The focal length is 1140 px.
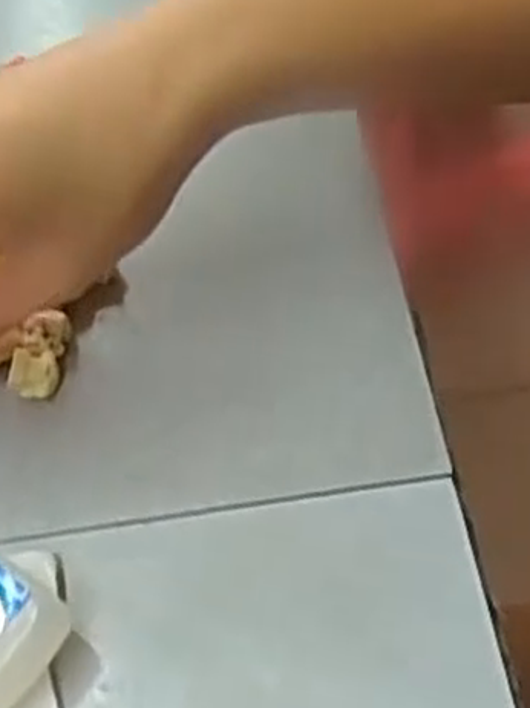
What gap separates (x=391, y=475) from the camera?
332 millimetres

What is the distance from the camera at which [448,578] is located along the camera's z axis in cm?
31.2

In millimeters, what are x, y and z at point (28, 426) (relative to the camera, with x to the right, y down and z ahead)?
(-74, 23, 353)

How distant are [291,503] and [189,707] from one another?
6.4 centimetres

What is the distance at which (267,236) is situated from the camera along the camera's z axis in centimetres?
39.2

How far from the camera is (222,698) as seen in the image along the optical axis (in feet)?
0.976

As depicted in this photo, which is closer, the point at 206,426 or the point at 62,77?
the point at 62,77

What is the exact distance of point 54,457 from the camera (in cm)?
34.6

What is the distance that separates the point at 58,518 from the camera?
333mm

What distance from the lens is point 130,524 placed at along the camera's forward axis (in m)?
0.330

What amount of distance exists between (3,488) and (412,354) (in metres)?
0.132

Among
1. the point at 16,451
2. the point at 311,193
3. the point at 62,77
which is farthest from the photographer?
the point at 311,193

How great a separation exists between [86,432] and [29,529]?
0.118 feet

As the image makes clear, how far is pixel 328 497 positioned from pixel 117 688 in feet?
0.259

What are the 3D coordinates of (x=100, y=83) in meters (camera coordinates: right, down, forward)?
(-0.042, -0.069, 0.285)

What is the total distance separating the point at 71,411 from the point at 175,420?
0.033 meters

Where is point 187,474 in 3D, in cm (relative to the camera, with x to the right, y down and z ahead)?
(-2.3, 3.6, 34.2)

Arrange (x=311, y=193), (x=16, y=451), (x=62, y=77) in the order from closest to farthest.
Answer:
(x=62, y=77) → (x=16, y=451) → (x=311, y=193)

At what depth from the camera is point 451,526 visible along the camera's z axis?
32.1cm

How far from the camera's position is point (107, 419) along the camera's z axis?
35.4cm

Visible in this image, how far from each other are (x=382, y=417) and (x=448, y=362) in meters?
0.890

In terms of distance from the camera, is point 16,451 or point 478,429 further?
point 478,429

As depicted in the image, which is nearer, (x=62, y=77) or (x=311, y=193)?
(x=62, y=77)
